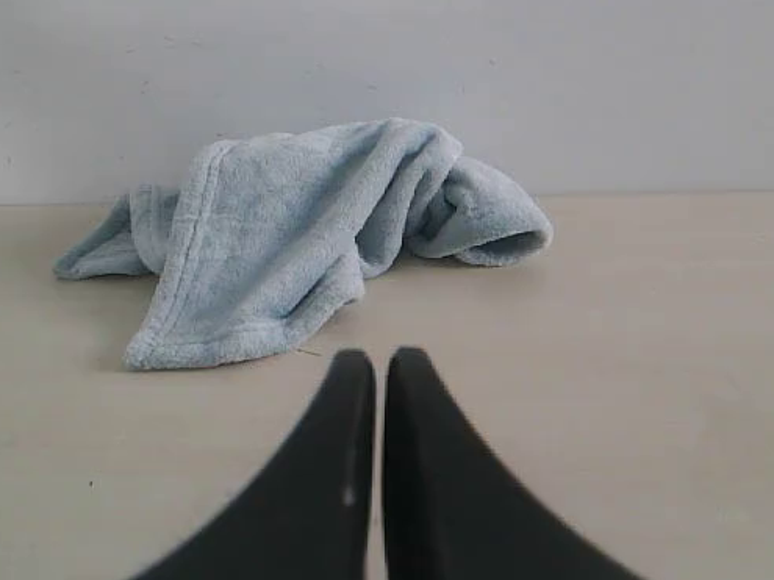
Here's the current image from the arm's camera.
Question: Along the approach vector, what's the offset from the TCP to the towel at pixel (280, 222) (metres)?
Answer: approx. 0.404 metres

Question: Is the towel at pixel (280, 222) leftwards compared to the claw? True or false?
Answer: true

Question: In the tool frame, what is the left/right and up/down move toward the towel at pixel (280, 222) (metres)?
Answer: left 0.070 metres, then down 0.136 metres

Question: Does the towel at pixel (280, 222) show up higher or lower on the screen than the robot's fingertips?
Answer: higher

